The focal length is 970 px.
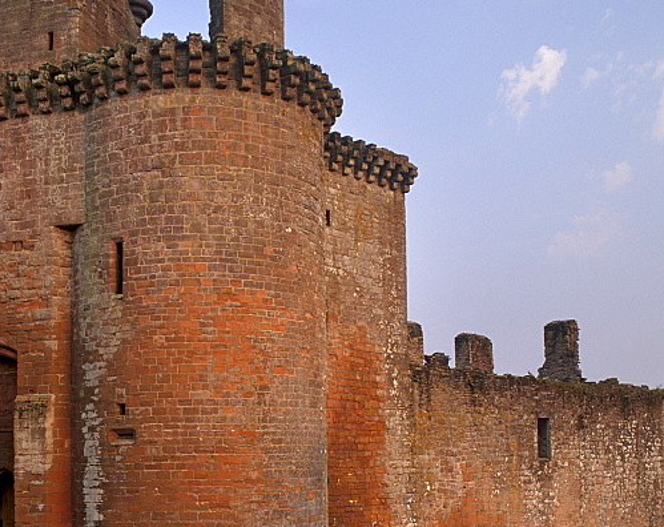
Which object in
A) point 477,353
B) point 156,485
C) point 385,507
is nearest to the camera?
point 156,485

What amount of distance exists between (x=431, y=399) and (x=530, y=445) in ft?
14.6

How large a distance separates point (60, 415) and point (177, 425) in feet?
7.78

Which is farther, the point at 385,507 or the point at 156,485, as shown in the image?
the point at 385,507

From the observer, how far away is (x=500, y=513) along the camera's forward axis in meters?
23.5

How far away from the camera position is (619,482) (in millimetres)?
28532

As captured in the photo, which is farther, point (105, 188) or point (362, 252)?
point (362, 252)

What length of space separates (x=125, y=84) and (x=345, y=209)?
641cm

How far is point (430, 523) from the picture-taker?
69.6ft

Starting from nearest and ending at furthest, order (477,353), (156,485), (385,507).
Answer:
(156,485), (385,507), (477,353)

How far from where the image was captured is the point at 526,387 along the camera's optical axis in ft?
81.7

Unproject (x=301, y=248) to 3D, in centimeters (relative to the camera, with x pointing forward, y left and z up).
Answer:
(1567, 51, 24)

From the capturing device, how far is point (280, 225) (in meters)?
15.3

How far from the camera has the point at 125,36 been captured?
1933 centimetres

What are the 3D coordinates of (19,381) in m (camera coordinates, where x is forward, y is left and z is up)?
(15.43, 5.12, -1.92)

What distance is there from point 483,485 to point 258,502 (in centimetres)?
1018

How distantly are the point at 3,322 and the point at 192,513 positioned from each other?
15.9 feet

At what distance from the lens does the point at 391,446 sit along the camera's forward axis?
20.3 meters

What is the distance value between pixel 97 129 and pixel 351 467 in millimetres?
8291

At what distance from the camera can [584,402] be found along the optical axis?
27361mm

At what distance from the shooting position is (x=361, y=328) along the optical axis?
788 inches

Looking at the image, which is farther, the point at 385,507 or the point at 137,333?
the point at 385,507

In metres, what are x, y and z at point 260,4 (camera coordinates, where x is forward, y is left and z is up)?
(16.15, 1.20, 4.26)
